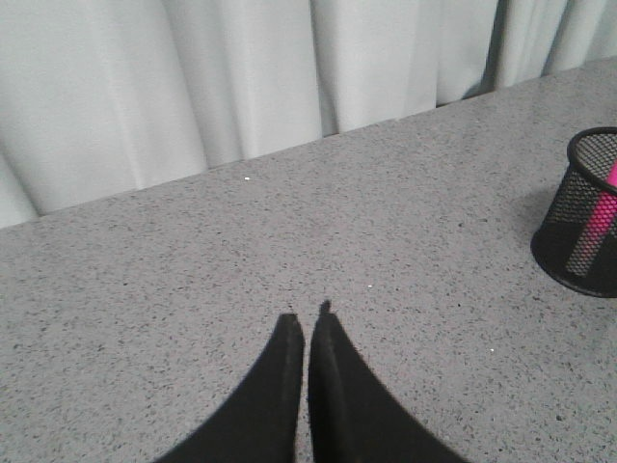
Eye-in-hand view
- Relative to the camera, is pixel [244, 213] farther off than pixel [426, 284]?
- yes
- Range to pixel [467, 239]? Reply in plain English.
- Pixel [467, 239] sits about 40.2 cm away.
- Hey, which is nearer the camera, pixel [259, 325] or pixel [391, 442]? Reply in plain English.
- Pixel [391, 442] is closer to the camera.
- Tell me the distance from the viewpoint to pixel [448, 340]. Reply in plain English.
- Approximately 33.0 cm.
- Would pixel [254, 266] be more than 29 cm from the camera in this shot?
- yes
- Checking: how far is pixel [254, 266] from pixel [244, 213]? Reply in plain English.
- Just about 6.4 cm.
